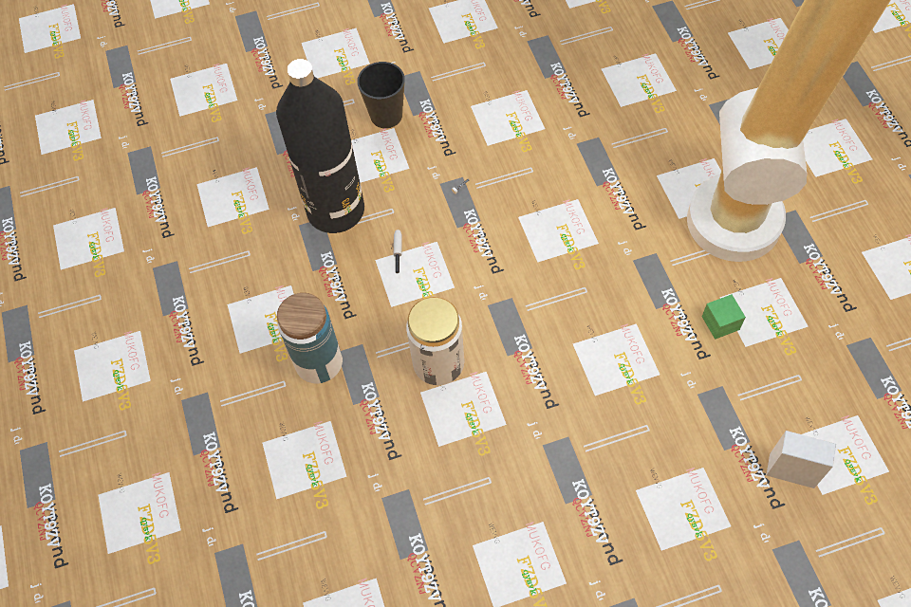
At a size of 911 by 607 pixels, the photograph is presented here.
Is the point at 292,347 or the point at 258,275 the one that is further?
the point at 258,275

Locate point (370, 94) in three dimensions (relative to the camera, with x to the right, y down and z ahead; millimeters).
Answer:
(-132, -324, 1587)

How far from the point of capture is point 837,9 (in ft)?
3.50

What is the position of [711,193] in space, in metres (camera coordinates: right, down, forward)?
(0.369, -0.158, 1.476)

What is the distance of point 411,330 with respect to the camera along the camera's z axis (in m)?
1.28

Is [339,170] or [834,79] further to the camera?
[339,170]

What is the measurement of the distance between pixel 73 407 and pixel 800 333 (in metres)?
1.00

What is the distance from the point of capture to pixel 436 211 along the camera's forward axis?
59.89 inches

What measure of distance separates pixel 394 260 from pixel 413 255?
0.03 metres

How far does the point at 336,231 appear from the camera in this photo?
150.7cm

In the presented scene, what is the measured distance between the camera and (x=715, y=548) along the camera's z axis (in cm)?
127.1

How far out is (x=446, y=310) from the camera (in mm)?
1292

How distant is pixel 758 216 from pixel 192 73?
92.0 centimetres

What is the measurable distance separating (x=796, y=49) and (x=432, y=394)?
2.056 ft

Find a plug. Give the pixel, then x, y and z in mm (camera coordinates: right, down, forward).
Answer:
(397, 249), at (-84, -77, 1479)

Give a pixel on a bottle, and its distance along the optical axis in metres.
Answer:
[320,150], 1.334 metres

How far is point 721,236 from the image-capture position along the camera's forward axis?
1442 millimetres

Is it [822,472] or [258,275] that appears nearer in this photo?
[822,472]

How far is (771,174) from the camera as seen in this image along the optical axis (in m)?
1.29
